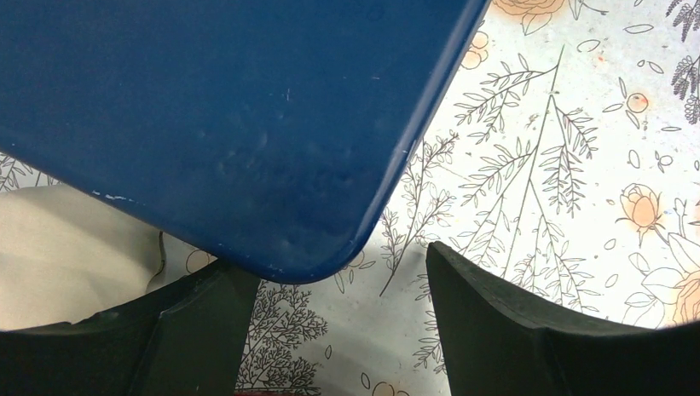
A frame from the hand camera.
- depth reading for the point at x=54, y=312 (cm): 12.0
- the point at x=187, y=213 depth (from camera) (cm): 9.7
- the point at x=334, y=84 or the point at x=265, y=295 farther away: point at x=265, y=295
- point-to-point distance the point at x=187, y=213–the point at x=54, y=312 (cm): 6.9
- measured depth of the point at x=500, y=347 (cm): 7.9
